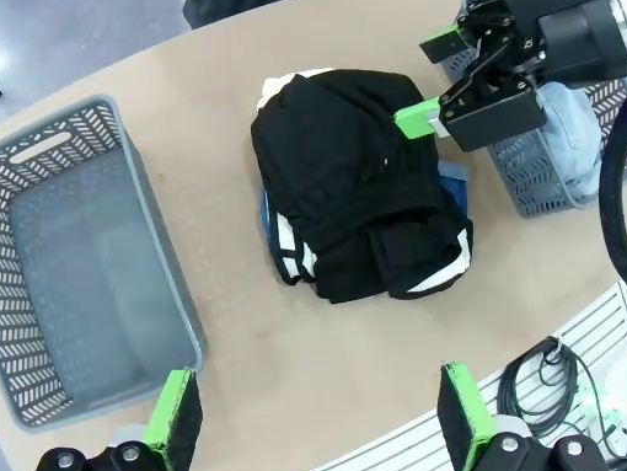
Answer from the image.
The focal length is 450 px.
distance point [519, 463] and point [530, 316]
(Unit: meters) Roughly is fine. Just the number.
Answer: 0.54
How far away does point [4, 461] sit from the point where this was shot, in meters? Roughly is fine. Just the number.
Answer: 1.19
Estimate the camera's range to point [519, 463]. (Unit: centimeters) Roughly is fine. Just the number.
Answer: 8
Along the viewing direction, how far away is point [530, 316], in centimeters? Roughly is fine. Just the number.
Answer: 56
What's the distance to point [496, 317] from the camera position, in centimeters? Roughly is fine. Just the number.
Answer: 55
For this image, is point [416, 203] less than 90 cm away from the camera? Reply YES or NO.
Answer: YES.
